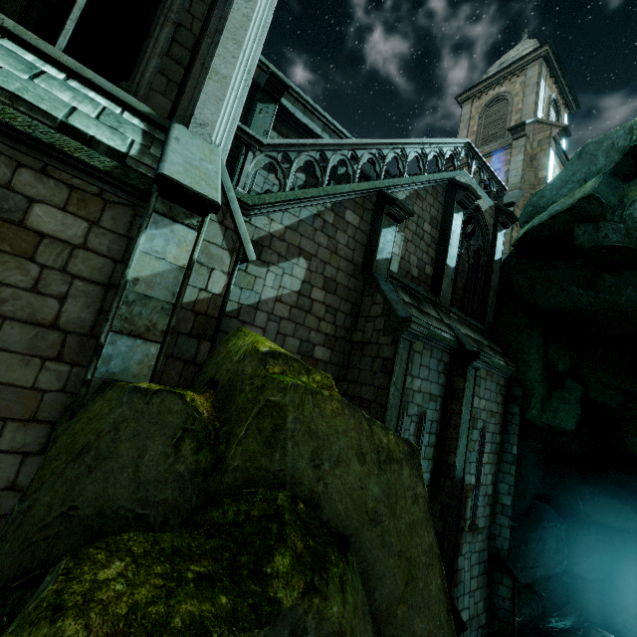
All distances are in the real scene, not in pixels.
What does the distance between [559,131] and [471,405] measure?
16979 mm

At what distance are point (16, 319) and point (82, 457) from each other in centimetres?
178

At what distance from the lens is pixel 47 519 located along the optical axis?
8.30 ft

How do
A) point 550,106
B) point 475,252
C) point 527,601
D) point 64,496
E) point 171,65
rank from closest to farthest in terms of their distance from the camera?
point 64,496, point 171,65, point 475,252, point 527,601, point 550,106

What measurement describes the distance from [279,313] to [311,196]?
110 inches

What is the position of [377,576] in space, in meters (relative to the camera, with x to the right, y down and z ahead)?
(0.46, 2.02, 2.50)

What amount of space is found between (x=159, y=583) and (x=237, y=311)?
5.15m

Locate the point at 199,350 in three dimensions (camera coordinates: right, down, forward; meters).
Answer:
(-1.95, 0.53, 5.22)

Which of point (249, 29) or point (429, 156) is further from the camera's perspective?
point (429, 156)

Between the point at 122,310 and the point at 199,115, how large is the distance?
336cm

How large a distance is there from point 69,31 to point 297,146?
408 cm

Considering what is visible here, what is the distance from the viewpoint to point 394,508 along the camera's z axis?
288 centimetres

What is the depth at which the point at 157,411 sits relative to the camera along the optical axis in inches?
115

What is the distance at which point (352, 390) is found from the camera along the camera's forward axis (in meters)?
7.55

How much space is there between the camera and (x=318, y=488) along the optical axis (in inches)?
101

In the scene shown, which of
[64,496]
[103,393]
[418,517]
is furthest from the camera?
[103,393]

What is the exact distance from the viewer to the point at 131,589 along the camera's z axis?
4.63 ft

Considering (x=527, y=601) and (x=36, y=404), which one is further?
(x=527, y=601)

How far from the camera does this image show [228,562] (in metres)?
1.81

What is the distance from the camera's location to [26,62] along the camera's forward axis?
12.3 ft

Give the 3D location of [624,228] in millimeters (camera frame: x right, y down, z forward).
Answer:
(7451, -2193, 7754)

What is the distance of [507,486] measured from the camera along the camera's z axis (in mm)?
10773

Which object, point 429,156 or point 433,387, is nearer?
point 433,387
